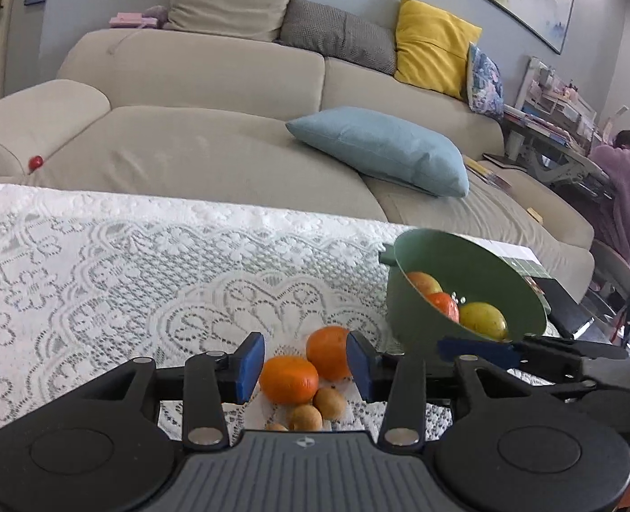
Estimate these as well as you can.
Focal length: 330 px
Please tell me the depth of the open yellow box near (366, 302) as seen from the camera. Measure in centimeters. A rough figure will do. Open yellow box not found
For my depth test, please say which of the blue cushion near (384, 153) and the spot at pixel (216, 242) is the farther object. The blue cushion near (384, 153)
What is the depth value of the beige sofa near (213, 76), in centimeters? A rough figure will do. 100 centimetres
